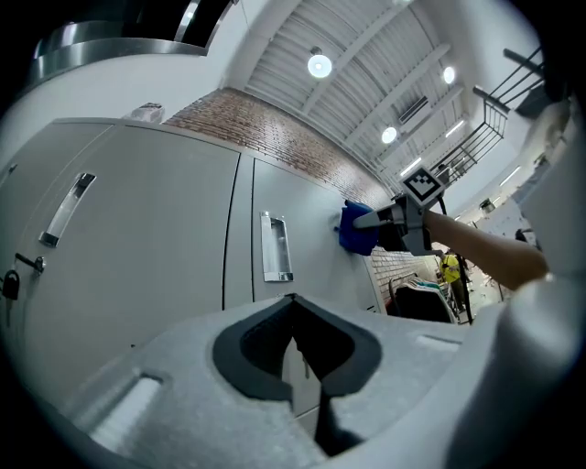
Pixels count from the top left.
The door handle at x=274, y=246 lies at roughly nineteen centimetres from the camera.
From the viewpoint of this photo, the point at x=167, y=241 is eleven centimetres away.
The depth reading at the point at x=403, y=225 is twenty-three centimetres.
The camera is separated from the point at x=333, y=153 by two hundred sixty-seven centimetres.
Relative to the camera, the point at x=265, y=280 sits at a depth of sixteen centimetres.
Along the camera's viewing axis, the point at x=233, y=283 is thirteen centimetres out.
